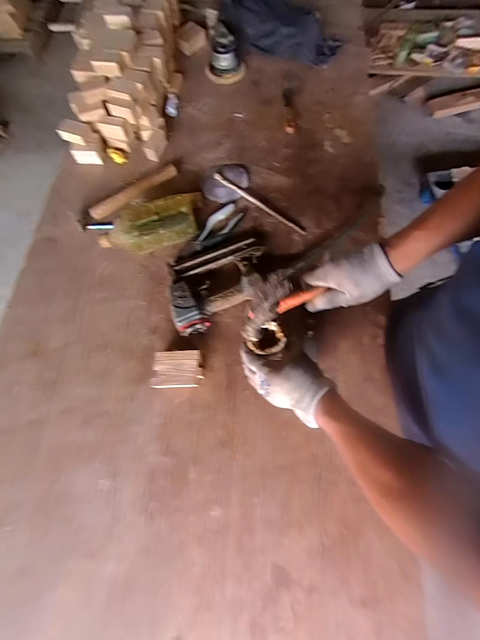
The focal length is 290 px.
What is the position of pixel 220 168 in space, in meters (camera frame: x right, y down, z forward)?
(-0.047, -0.381, 0.707)

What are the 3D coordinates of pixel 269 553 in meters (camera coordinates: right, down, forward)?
(0.049, 0.381, 0.506)

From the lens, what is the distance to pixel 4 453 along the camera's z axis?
21.59 inches

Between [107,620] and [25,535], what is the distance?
188 mm

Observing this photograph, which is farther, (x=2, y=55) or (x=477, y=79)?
(x=2, y=55)

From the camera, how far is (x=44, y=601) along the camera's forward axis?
0.490 m

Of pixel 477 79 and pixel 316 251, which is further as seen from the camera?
pixel 477 79

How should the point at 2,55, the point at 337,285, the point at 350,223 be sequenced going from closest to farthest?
the point at 337,285 → the point at 350,223 → the point at 2,55

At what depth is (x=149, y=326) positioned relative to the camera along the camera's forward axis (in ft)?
2.034

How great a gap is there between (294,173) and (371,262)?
0.422 metres

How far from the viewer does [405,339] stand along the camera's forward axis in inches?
22.49

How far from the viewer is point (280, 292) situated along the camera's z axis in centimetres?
38.0

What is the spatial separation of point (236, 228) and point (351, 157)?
36.7 cm

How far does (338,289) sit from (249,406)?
28.3 cm

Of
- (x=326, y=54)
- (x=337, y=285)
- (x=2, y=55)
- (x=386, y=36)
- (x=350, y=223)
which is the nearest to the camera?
(x=337, y=285)

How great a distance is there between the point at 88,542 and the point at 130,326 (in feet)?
1.218

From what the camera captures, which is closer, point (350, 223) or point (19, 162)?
point (350, 223)

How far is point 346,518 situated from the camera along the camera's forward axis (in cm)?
51.4

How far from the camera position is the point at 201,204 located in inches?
27.07

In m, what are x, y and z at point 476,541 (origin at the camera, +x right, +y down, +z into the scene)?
(0.194, 0.180, 0.251)

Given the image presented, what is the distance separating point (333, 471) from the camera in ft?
1.735

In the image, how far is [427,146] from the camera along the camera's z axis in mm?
1607

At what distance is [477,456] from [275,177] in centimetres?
67.3
